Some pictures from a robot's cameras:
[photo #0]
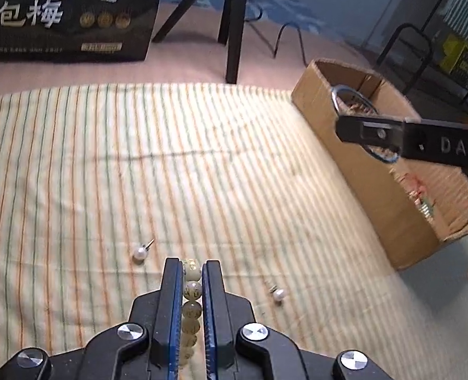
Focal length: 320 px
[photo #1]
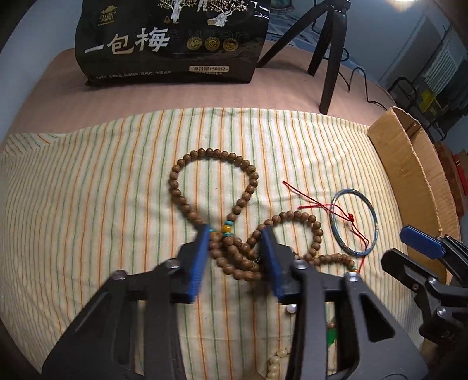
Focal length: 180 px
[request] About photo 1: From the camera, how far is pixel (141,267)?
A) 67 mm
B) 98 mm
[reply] B
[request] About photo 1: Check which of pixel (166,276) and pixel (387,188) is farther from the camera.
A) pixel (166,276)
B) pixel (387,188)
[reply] B
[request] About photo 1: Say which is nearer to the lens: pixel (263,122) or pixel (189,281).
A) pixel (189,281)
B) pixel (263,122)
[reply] A
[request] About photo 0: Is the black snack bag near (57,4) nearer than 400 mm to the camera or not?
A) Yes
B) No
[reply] A
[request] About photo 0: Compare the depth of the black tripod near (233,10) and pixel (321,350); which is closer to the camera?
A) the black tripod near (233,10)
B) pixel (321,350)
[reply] B
